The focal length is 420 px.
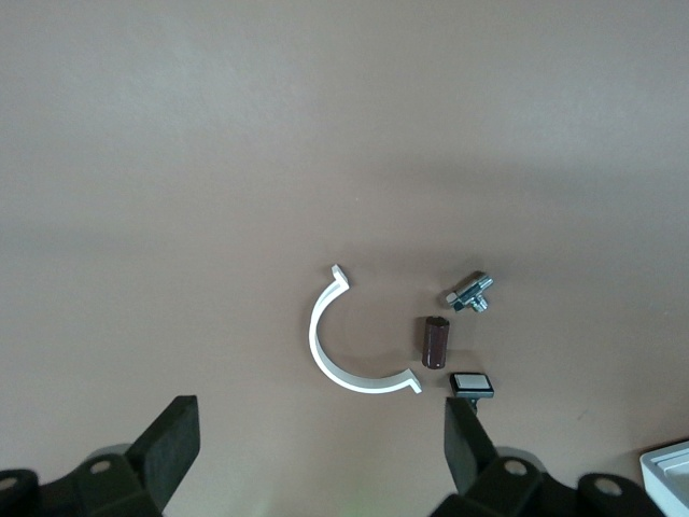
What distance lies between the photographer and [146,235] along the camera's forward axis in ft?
1.619

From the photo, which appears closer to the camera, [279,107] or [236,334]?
[279,107]

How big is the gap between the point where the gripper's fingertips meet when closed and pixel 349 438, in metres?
0.464

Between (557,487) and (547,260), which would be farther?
(547,260)

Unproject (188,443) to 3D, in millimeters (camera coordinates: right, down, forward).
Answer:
(-55, 63, 144)

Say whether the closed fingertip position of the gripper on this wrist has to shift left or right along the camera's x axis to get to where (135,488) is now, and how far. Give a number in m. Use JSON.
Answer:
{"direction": "left", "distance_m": 0.040}

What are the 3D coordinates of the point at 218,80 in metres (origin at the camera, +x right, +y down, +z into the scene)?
(-0.139, -0.195, 0.443)

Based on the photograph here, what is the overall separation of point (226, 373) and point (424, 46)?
0.460m

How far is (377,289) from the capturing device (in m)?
0.520

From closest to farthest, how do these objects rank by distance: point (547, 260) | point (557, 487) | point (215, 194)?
point (557, 487) → point (215, 194) → point (547, 260)

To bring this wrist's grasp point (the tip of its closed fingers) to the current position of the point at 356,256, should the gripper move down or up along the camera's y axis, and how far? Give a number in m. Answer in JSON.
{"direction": "up", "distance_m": 0.070}

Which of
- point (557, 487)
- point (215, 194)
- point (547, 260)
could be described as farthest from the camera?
point (547, 260)

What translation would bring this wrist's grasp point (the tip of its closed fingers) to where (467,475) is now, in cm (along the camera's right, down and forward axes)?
(4.6, 0.1, -4.1)

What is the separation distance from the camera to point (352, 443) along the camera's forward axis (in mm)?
591

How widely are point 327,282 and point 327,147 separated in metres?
0.162

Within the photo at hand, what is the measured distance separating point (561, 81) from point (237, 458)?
0.634m

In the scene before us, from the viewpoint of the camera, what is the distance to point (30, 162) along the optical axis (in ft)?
1.526

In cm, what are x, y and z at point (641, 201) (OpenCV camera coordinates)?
(34.8, -7.3, 49.1)

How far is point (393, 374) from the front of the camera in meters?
0.558

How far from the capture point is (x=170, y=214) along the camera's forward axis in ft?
1.597

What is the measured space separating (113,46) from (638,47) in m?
0.554

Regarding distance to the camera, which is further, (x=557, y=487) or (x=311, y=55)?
(x=311, y=55)

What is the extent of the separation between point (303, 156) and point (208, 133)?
0.107m

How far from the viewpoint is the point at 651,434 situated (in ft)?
1.960

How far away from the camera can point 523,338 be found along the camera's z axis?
545 mm

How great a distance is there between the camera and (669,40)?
43.9cm

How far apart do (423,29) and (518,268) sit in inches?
11.61
